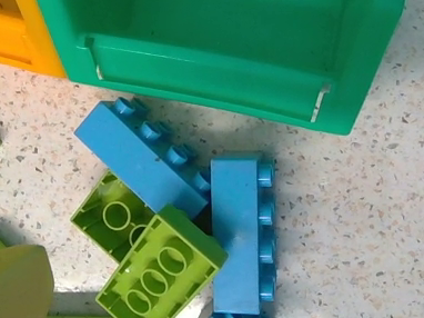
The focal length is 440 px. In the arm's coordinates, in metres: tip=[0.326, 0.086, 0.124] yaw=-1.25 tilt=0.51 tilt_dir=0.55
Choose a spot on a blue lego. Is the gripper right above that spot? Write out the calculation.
Blue lego: at (242, 234)
Where the gripper would land: (277, 189)
Gap right in the image ≈ -0.012 m
Gap up in the image ≈ -0.015 m
Image right, in the arm's axes = (cos(yaw), sin(yaw)) = (cos(-1.25), sin(-1.25)) = (0.315, -0.949)
Image up, in the arm's axes = (-sin(yaw), cos(yaw)) = (0.949, 0.315)
Move = gap right × image right + gap up × image up = -0.012 × (0.315, -0.949) + (-0.015) × (0.949, 0.315) = (-0.018, 0.007) m
New position = tip + move = (0.326, 0.086) + (-0.018, 0.007) = (0.308, 0.093) m
Distance to move = √((-0.018)² + 0.007²) = 0.019 m
Lined up (within 0.02 m)? 0.019 < 0.02, so yes
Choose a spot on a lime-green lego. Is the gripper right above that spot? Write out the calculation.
Lime-green lego: at (161, 271)
Where the gripper would land: (277, 189)
Gap right in the image ≈ -0.046 m
Gap up in the image ≈ -0.029 m
Image right, in the arm's axes = (cos(yaw), sin(yaw)) = (cos(-1.25), sin(-1.25)) = (0.315, -0.949)
Image up, in the arm's axes = (-sin(yaw), cos(yaw)) = (0.949, 0.315)
Move = gap right × image right + gap up × image up = -0.046 × (0.315, -0.949) + (-0.029) × (0.949, 0.315) = (-0.042, 0.035) m
New position = tip + move = (0.326, 0.086) + (-0.042, 0.035) = (0.284, 0.121) m
Distance to move = √((-0.042)² + 0.035²) = 0.055 m
Lined up (within 0.02 m)? 0.055 ≥ 0.02, so no
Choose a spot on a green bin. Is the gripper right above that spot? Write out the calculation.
Green bin: at (218, 71)
Where the gripper would land: (277, 189)
Gap right in the image ≈ -0.019 m
Gap up in the image ≈ 0.051 m
Image right, in the arm's axes = (cos(yaw), sin(yaw)) = (cos(-1.25), sin(-1.25)) = (0.315, -0.949)
Image up, in the arm's axes = (-sin(yaw), cos(yaw)) = (0.949, 0.315)
Move = gap right × image right + gap up × image up = -0.019 × (0.315, -0.949) + 0.051 × (0.949, 0.315) = (0.042, 0.034) m
New position = tip + move = (0.326, 0.086) + (0.042, 0.034) = (0.368, 0.120) m
Distance to move = √(0.042² + 0.034²) = 0.054 m
Lined up (within 0.02 m)? 0.054 ≥ 0.02, so no
